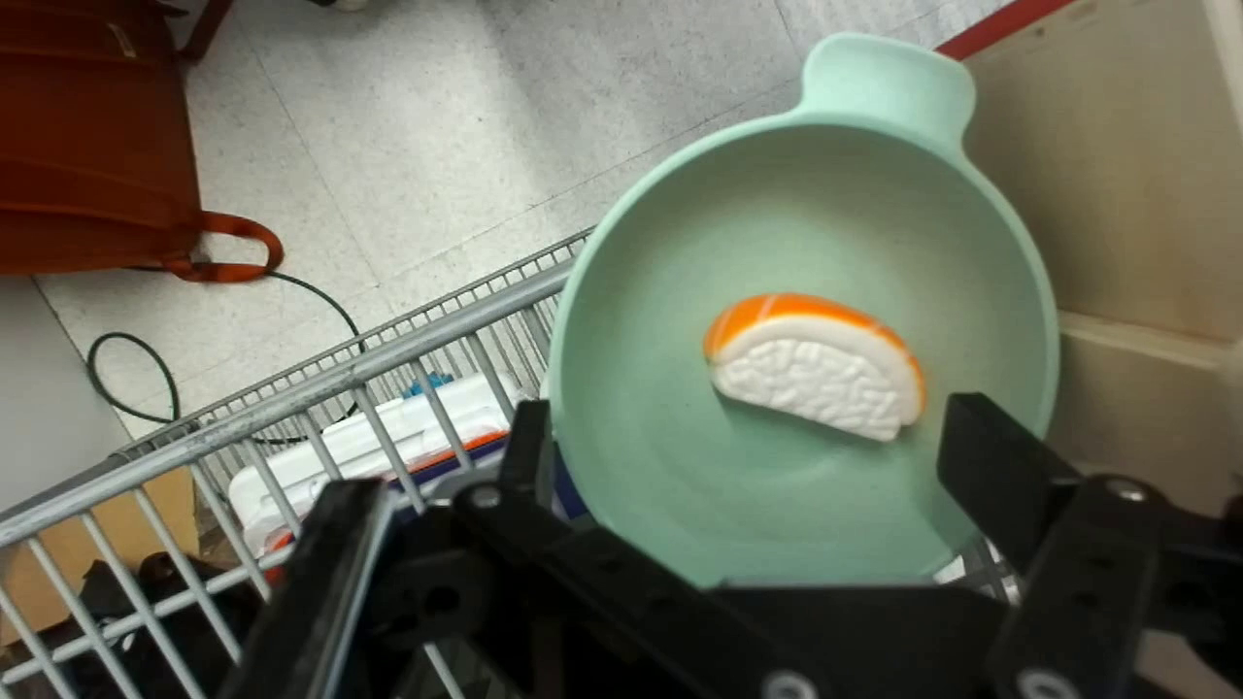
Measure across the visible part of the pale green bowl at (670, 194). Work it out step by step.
Real size: about 11.9 cm
Edges: (675, 153), (970, 543)
Apparent size = sqrt((970 - 675)^2 + (543 - 153)^2) = 489 px
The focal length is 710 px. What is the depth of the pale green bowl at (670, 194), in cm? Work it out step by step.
Distance = focal length * real size / apparent size = 710 * 11.9 / 489 = 17.3 cm
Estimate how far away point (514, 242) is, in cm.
91.1
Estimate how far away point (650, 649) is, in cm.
7.8
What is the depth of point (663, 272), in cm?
18.6
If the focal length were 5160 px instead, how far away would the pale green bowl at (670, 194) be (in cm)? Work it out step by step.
Distance = focal length * real size / apparent size = 5160 * 11.9 / 489 = 125.6 cm
